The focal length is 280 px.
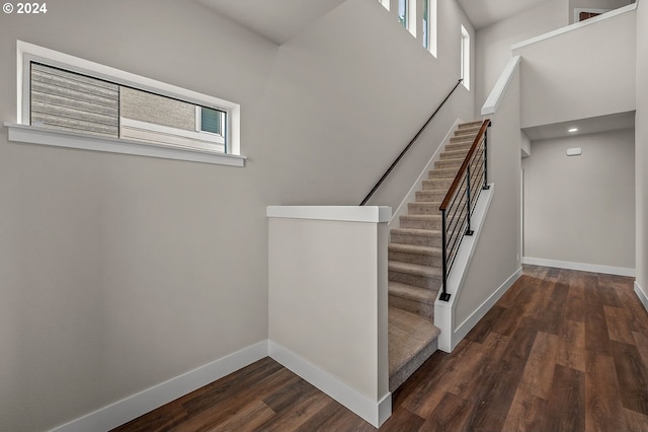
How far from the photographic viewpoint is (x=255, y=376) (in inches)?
80.7

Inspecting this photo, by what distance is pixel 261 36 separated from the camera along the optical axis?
7.24 ft

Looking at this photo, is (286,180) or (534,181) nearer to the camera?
(286,180)

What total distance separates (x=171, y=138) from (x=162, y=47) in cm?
54

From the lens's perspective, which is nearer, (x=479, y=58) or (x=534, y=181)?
(x=534, y=181)

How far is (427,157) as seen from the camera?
4633 mm

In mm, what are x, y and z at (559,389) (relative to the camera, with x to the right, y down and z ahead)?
(1544, 1139, 1868)

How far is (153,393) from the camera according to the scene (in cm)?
172

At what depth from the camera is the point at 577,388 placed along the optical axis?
1.87 meters

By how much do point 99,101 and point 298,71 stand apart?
1.53m

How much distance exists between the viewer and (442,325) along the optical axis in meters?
2.42

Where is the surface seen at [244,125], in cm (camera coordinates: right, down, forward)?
(-59, -68, 213)

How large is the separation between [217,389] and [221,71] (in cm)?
218

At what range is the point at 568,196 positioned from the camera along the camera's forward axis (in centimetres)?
538

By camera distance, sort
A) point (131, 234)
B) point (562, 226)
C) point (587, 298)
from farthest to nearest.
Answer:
point (562, 226)
point (587, 298)
point (131, 234)

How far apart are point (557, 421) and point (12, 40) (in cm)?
339

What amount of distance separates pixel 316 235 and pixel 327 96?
5.27 feet

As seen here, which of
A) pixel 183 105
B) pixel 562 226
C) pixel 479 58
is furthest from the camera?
pixel 479 58

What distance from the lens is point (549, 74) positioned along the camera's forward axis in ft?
15.4

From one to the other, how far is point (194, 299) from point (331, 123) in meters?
2.03

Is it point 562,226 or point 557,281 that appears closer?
point 557,281

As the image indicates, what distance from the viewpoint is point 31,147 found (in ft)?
4.42

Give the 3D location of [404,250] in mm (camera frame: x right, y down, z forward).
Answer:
(903, 392, 3195)
